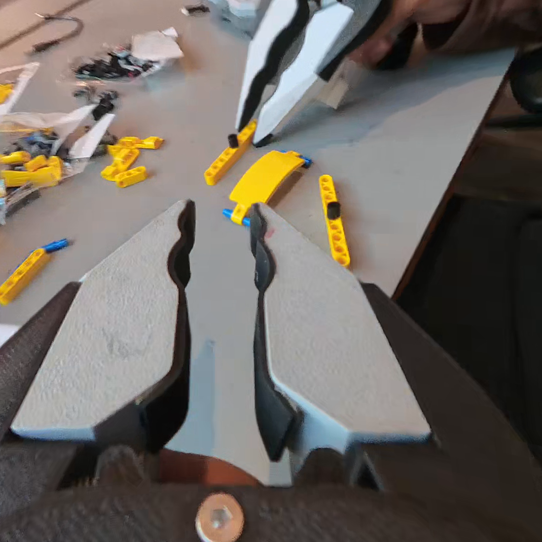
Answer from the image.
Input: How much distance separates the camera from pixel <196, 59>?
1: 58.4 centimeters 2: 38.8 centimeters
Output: 2
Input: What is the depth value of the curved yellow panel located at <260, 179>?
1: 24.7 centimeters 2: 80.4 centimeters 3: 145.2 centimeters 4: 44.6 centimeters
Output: 1
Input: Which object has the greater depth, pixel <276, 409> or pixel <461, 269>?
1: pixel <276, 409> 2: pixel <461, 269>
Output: 2
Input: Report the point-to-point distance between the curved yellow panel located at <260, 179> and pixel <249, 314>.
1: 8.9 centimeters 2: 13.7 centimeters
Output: 1
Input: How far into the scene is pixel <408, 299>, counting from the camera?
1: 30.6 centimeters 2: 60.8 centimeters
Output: 1
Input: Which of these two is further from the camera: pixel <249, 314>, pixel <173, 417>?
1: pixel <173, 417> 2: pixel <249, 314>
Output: 2
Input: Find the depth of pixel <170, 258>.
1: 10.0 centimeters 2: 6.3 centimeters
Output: 1
